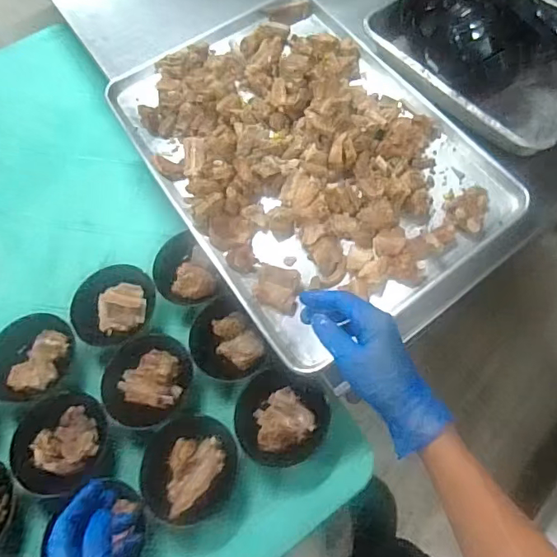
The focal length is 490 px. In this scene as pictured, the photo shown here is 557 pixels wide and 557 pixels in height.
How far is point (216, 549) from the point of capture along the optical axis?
0.752 meters

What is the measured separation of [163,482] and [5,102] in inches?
33.68

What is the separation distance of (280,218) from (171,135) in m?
0.270

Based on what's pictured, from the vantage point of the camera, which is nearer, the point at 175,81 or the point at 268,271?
the point at 268,271

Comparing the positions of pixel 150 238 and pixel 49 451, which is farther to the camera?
pixel 150 238

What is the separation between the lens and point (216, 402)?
80.2 centimetres

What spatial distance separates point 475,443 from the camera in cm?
143.5

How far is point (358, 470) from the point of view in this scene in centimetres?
77.9

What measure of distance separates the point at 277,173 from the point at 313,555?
1028mm

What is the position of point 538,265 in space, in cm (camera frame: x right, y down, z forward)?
(83.6, -4.5, 149.7)

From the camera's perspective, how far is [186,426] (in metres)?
0.794

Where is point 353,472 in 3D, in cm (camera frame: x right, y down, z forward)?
(11.7, 28.6, 77.7)

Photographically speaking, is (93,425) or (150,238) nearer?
(93,425)

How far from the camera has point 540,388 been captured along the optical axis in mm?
1505

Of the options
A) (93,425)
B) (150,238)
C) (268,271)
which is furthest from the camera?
(150,238)

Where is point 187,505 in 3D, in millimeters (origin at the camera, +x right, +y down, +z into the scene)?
(-122, 310, 752)

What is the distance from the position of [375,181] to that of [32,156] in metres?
0.723

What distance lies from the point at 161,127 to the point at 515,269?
1.167 m

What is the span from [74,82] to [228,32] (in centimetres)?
38.2

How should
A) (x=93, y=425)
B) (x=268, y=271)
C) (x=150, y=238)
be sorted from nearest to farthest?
(x=268, y=271) → (x=93, y=425) → (x=150, y=238)

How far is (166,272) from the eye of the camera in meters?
0.882

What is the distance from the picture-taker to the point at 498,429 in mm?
1460

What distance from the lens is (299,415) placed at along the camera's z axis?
0.776 m
